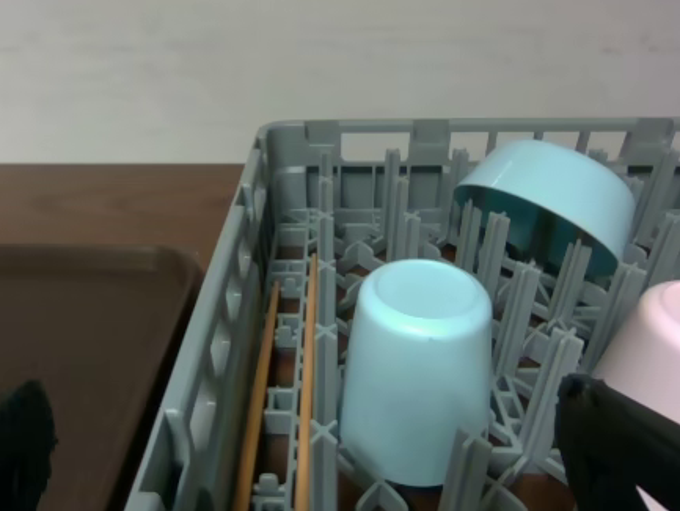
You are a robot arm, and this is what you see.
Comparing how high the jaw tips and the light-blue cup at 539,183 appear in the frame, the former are lower.
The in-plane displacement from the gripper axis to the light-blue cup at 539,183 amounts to 14.8 centimeters right and 2.8 centimeters down.
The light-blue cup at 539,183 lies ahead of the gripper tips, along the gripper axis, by 22.1 centimeters.
